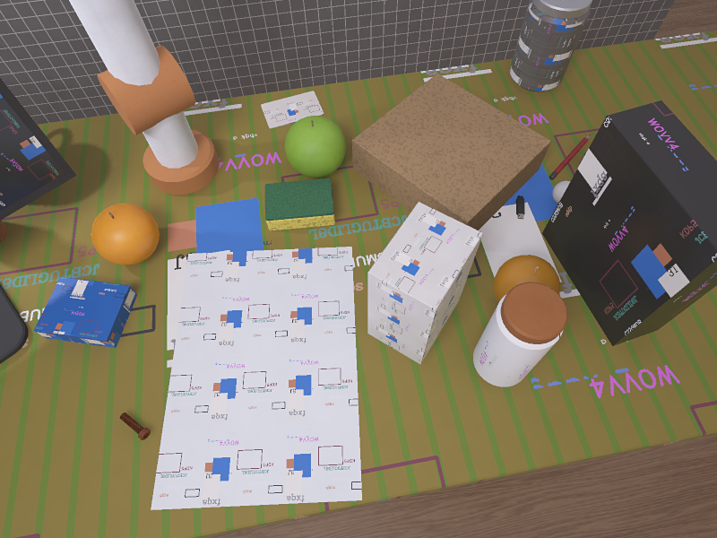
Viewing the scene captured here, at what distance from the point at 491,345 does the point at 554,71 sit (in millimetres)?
470

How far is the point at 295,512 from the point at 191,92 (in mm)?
474

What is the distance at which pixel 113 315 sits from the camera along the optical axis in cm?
57.3

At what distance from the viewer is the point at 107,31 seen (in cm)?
50.0

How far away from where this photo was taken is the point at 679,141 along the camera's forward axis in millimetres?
453

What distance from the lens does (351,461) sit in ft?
1.69

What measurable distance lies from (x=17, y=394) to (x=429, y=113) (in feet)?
1.97

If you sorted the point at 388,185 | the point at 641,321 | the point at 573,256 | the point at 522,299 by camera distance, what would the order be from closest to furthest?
the point at 522,299
the point at 641,321
the point at 573,256
the point at 388,185

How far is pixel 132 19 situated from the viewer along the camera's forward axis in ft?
1.66

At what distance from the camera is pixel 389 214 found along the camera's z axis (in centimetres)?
66.6

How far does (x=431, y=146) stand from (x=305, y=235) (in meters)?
0.20

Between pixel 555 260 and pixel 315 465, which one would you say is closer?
pixel 315 465

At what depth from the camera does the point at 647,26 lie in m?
1.25

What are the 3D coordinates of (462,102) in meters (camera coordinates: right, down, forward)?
(0.141, -0.227, 0.683)

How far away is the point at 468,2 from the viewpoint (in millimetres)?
1100

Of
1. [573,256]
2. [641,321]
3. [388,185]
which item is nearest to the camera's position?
[641,321]

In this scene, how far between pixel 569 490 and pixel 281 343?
3.676 feet

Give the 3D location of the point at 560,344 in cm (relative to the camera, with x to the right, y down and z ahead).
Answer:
(23.2, 8.7, 57.3)

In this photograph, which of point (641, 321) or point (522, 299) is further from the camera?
point (641, 321)

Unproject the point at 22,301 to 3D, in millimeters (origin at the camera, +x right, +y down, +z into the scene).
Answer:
(-411, 40, 612)

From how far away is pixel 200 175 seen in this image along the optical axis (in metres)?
0.67

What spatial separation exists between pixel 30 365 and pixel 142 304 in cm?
13.6
